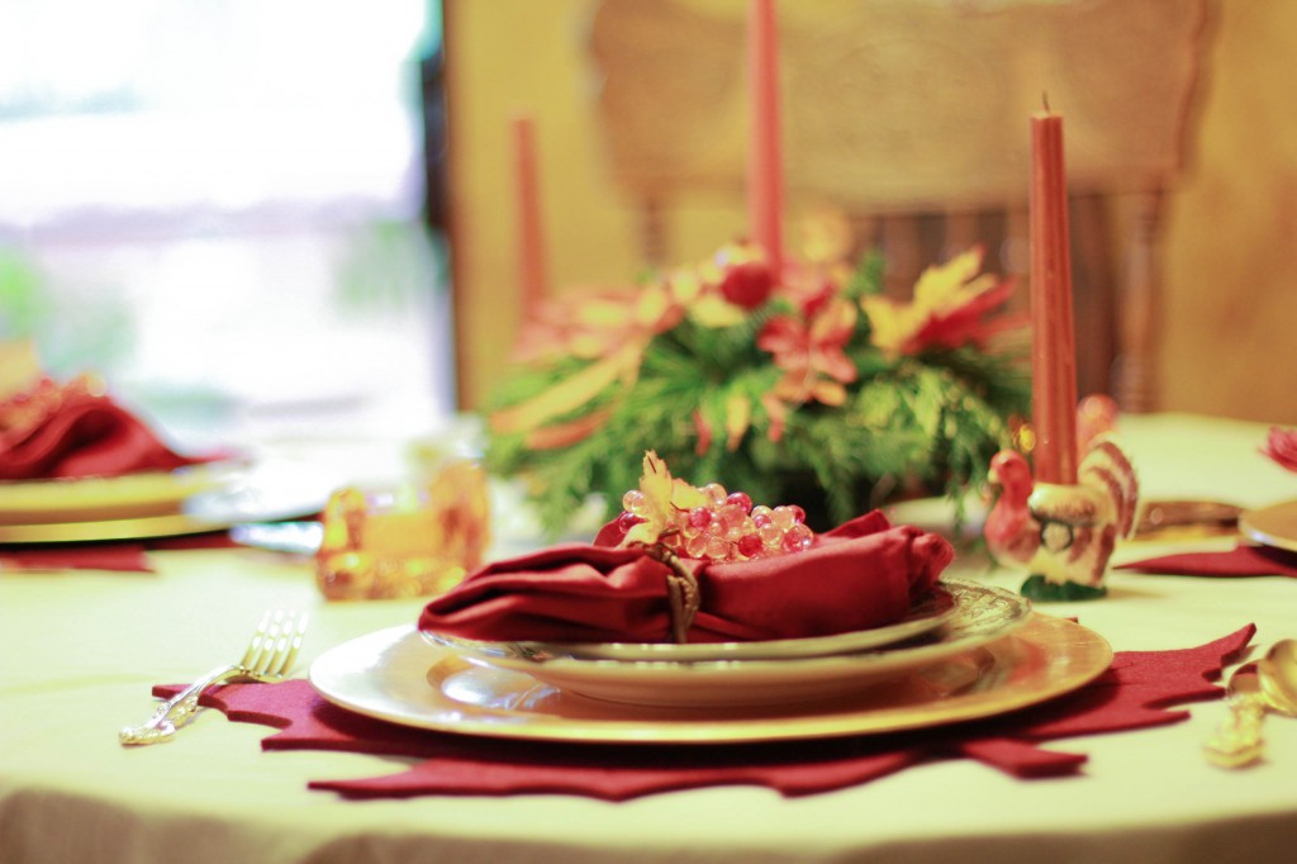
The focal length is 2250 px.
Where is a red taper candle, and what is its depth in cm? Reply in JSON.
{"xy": [1051, 309], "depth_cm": 114.7}
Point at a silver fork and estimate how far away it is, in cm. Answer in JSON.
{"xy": [250, 668], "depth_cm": 103.7}
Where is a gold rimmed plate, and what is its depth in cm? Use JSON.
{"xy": [576, 717], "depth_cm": 90.9}
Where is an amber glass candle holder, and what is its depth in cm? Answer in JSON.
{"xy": [405, 536], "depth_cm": 129.0}
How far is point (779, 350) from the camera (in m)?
1.288
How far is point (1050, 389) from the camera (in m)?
1.147
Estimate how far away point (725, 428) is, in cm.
126.4
